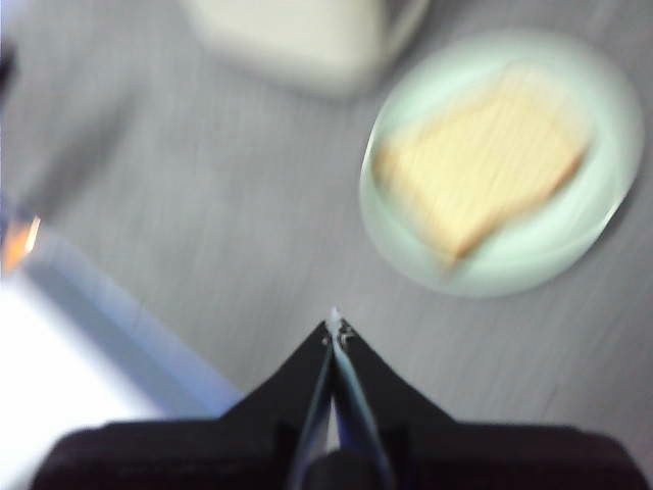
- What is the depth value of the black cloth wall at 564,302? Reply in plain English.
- I don't see a black cloth wall.
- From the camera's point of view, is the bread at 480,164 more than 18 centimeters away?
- Yes.
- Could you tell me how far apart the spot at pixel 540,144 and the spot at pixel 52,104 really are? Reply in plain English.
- ~59.0 centimeters
